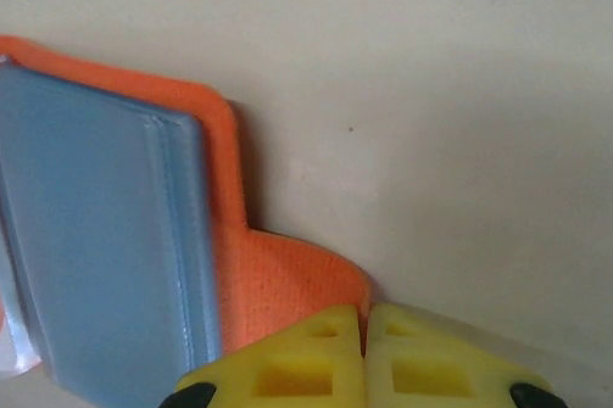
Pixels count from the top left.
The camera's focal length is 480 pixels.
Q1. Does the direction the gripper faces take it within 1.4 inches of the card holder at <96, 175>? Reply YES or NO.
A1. NO

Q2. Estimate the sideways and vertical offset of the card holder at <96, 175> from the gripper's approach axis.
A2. It's 5.5 centimetres to the left and 2.5 centimetres up in the gripper's frame.

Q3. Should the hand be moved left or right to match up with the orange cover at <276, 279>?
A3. From what I can see, left.

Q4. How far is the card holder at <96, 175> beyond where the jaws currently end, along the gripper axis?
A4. The card holder at <96, 175> is 1.7 centimetres ahead.

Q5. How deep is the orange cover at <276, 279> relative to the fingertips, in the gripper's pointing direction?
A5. Around 0.6 centimetres to go.

